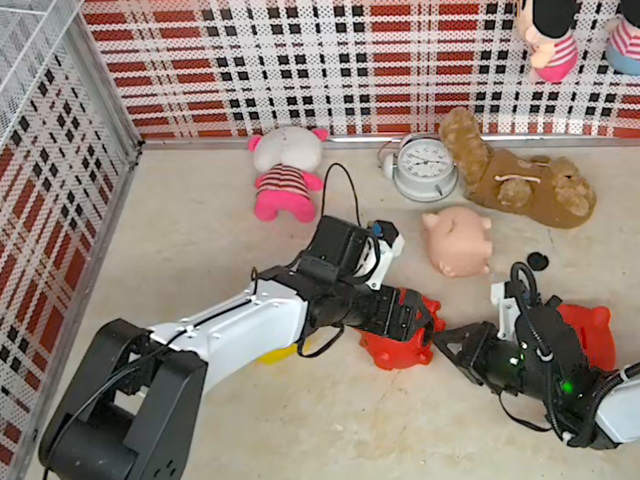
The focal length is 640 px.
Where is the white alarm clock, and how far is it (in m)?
(420, 168), 1.142 m
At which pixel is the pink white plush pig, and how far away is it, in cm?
(286, 183), 108.0 cm
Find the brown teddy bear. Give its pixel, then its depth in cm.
(544, 190), 104.1 cm
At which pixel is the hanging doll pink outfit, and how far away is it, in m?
(548, 3), 0.954 m
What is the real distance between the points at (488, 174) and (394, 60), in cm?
28.1
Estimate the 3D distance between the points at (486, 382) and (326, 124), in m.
0.66
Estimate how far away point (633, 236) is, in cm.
109.8
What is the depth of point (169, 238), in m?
1.11
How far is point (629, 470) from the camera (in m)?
0.85
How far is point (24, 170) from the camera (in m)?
0.95
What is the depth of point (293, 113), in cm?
125.5
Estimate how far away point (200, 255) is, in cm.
107.2
